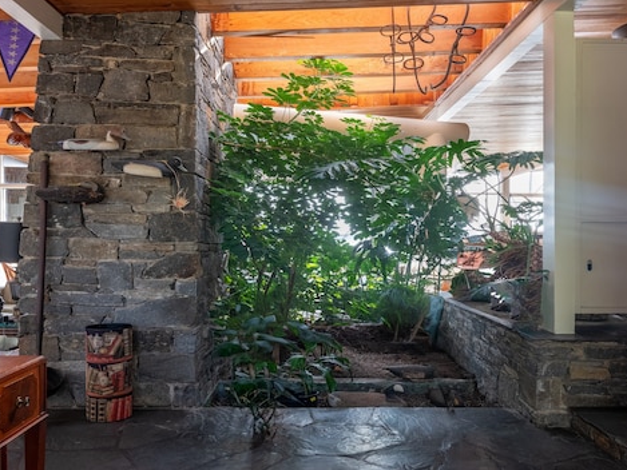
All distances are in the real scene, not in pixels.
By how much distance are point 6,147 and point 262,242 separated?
21.2 feet

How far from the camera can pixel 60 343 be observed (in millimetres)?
3665

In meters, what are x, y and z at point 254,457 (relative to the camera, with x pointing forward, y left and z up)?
(2.78, 0.29, -1.11)

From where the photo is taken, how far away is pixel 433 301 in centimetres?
536

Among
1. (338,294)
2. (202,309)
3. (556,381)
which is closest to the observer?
(556,381)

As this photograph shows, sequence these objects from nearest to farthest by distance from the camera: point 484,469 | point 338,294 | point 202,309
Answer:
point 484,469 → point 202,309 → point 338,294

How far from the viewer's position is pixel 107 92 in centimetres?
364

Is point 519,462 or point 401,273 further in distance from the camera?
point 401,273

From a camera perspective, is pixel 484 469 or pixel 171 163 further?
pixel 171 163

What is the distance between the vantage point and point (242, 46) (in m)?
4.81

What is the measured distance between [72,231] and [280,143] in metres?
1.58

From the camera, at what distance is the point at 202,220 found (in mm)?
3755

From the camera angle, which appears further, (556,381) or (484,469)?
(556,381)

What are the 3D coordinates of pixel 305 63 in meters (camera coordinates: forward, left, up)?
(4.30, 0.06, 1.36)

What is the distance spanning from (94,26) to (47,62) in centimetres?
38

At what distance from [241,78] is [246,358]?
296 centimetres

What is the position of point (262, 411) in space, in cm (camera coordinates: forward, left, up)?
(328, 30, -105)

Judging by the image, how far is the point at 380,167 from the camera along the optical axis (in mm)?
4243

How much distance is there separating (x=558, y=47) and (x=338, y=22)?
1.80 metres

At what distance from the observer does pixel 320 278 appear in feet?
15.5

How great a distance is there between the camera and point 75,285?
3653 mm

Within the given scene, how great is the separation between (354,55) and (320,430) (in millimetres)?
3281

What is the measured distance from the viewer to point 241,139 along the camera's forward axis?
420 centimetres
